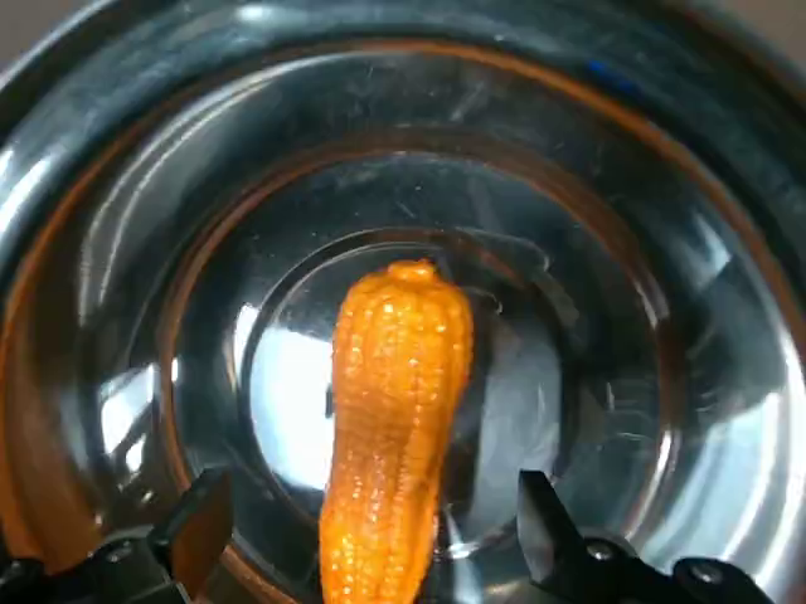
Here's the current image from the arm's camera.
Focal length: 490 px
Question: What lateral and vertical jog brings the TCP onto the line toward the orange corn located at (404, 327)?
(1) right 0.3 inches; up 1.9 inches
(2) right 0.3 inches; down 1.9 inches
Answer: 1

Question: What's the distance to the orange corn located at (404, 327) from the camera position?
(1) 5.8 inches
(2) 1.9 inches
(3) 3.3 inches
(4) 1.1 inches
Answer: 1

